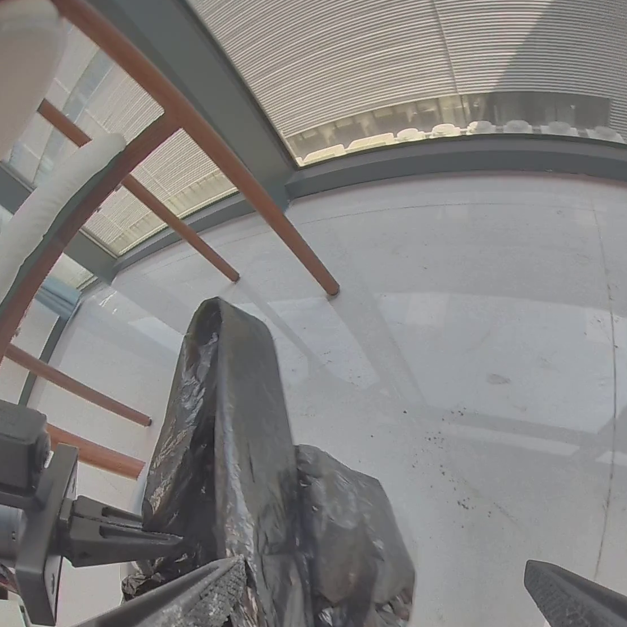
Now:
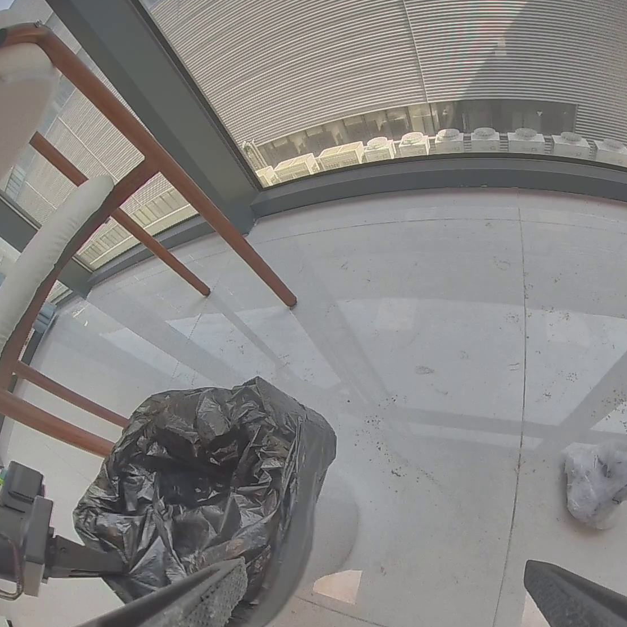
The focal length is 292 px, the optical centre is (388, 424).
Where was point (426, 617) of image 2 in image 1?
out of view
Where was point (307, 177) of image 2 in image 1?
[345, 156]
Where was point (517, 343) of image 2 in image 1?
[605, 352]
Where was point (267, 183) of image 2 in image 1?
[302, 162]
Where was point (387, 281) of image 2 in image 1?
[447, 270]
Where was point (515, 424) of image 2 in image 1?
[605, 452]
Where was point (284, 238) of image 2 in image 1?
[320, 220]
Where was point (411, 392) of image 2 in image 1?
[482, 405]
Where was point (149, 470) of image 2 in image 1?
moved
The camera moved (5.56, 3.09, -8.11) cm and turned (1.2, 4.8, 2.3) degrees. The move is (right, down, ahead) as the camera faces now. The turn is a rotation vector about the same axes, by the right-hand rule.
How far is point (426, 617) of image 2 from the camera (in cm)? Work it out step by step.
In image 1: out of view, so can't triangulate
Estimated depth ≈ 35.7 cm
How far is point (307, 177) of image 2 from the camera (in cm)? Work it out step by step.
In image 1: (345, 156)
Lens distortion: too large to triangulate
Estimated depth ≈ 71.7 cm
